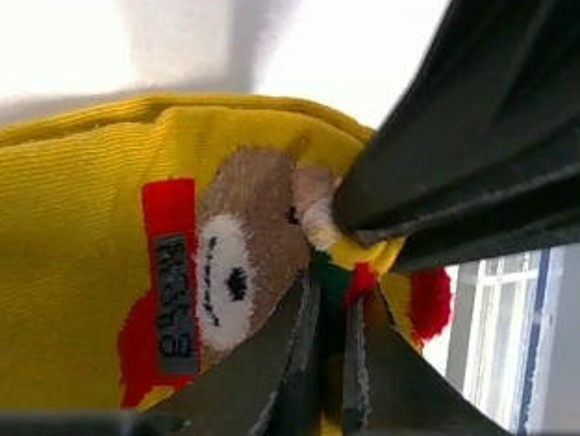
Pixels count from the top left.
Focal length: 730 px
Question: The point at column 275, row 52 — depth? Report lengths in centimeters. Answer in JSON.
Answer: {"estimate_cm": 17.6}

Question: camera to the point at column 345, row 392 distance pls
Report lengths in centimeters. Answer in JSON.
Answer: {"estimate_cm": 8.7}

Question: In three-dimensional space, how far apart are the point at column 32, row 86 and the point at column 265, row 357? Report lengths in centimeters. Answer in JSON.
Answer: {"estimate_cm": 6.5}

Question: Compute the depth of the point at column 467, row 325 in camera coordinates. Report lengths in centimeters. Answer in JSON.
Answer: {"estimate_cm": 28.0}

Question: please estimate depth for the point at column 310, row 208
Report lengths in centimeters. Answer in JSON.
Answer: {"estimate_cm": 13.5}

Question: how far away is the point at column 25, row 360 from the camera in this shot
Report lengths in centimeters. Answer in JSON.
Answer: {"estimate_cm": 12.5}

